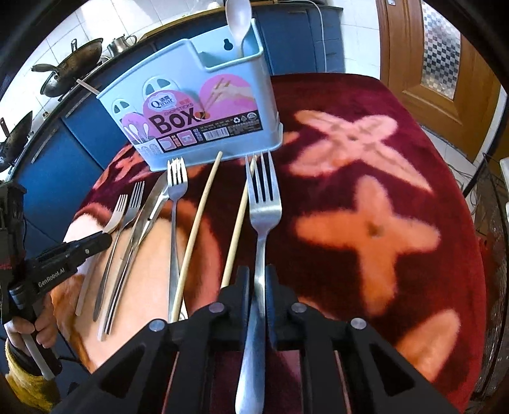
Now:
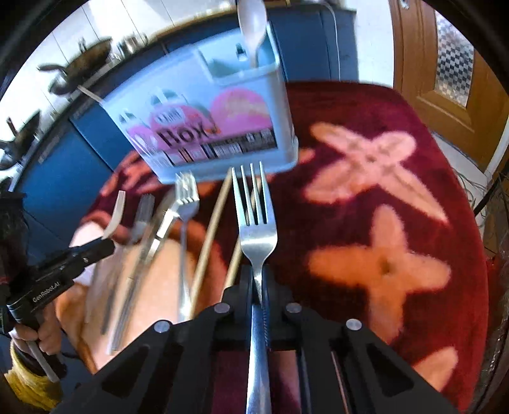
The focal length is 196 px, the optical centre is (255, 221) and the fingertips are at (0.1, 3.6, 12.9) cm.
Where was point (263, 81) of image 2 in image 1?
[248, 66]
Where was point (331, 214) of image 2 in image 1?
[316, 185]
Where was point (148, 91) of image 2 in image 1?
[142, 79]
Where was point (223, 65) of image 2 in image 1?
[212, 56]
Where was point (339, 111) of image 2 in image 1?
[321, 98]
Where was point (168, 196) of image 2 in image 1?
[158, 181]
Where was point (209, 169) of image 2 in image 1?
[199, 153]
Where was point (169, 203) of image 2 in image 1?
[159, 188]
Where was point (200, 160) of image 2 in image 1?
[190, 145]
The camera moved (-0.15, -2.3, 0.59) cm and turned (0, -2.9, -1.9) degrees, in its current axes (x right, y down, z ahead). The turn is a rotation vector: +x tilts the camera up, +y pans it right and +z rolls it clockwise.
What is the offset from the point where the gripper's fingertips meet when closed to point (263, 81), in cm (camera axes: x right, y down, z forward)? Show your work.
In image 1: (248, 66)
Lens distortion: too large to triangulate
Depth: about 11.9 cm
Right of the camera: about 0.7 cm
Down from the camera: about -10.5 cm
Offset = (right, down, depth) - fingertips = (0.7, -10.5, 11.9) - (0.1, 3.6, 12.9) = (0.6, -14.1, -1.0) cm
Between the fingers? no
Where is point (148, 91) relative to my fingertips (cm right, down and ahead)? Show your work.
In image 1: (142, 79)
Lens distortion: too large to triangulate
Depth: about 12.4 cm
Right of the camera: about -9.4 cm
Down from the camera: about -11.3 cm
Offset = (right, down, depth) - fingertips = (-9.4, -11.3, 12.4) - (0.1, 3.6, 12.9) = (-9.5, -14.9, -0.5) cm
Between the fingers? no
